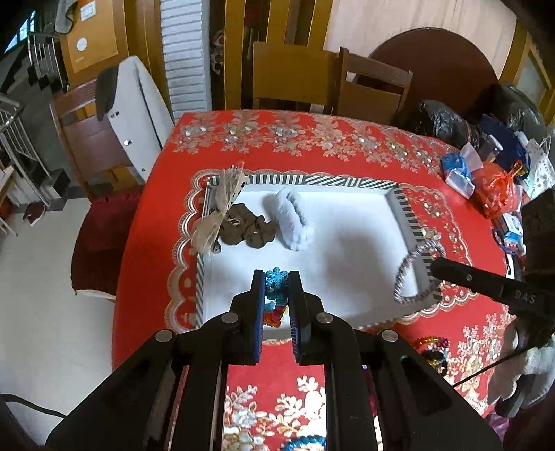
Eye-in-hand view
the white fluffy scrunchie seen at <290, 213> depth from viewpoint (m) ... 0.27
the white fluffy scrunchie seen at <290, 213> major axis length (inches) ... 3
